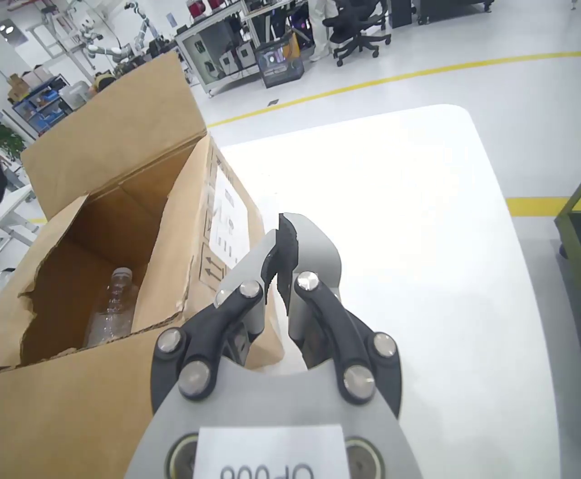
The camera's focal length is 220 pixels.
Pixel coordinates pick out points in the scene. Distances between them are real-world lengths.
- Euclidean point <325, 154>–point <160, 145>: 28.4 centimetres
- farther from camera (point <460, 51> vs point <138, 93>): Point <460, 51>
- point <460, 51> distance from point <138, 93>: 259.6 centimetres
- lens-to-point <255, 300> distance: 8.2 centimetres
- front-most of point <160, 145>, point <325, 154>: Point <160, 145>
